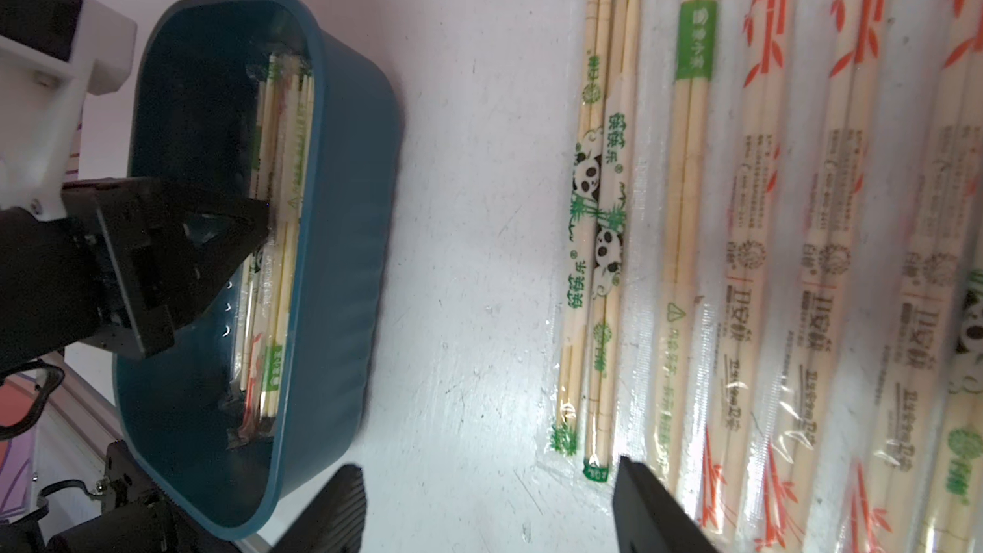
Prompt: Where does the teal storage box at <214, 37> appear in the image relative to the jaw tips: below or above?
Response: Above.

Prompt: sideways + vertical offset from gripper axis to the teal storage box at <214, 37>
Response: 16 cm to the left, then 7 cm up.

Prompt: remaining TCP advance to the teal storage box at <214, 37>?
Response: Around 21 cm.

